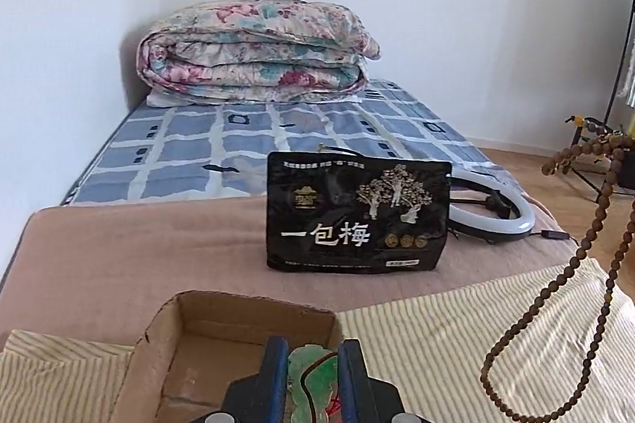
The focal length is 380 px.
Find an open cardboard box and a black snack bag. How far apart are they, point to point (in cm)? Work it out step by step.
Open cardboard box: at (184, 320), depth ≈ 37.2 cm
Black snack bag: at (358, 212), depth ≈ 46.7 cm
Offset in the image plane ≈ 22.4 cm
Depth offset = 46.7 − 37.2 = 9.5 cm
Straight-line distance = √(offset in the image plane² + depth offset²) = √(22.4² + 9.5²) = 24.3 cm
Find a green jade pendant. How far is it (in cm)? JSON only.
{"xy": [311, 382], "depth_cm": 12.0}
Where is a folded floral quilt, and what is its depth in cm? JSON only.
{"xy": [256, 49], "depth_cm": 100.4}
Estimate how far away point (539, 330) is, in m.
0.42
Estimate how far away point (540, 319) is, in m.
0.43
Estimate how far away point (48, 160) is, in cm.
56.2
